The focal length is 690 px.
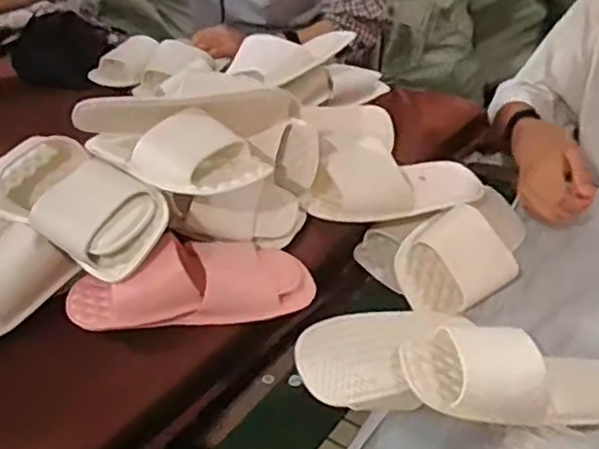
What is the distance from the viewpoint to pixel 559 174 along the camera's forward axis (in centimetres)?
85.9

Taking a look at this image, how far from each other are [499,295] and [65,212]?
1.694 ft

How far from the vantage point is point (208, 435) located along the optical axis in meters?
0.680

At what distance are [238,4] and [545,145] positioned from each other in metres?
0.676

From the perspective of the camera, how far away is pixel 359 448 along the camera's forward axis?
0.675 metres

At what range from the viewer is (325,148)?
0.943m

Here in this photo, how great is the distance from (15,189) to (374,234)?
45.3 centimetres

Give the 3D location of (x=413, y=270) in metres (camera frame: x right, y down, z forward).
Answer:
(0.129, 0.055, 0.821)

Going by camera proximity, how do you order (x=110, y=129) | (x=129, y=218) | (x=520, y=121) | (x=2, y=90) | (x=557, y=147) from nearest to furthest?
(x=129, y=218), (x=110, y=129), (x=557, y=147), (x=520, y=121), (x=2, y=90)

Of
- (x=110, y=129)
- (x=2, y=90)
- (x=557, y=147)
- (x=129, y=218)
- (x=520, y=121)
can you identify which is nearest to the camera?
(x=129, y=218)

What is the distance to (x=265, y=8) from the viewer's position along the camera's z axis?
4.339ft

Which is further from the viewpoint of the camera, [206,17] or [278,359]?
[206,17]

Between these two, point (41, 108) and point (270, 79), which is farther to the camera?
point (41, 108)

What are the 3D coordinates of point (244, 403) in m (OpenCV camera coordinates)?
(-0.061, 0.193, 0.726)

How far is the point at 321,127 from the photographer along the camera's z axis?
37.32 inches

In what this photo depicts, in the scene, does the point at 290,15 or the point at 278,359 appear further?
the point at 290,15

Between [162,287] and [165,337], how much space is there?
5.8cm

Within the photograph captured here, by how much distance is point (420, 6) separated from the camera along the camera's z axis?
7.881 ft

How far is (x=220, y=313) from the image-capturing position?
2.151ft

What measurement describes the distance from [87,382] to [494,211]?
1.921 feet

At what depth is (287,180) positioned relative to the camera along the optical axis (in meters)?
0.816

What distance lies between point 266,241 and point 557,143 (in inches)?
14.95

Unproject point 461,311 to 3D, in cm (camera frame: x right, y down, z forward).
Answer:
(18.4, 10.3, 82.8)
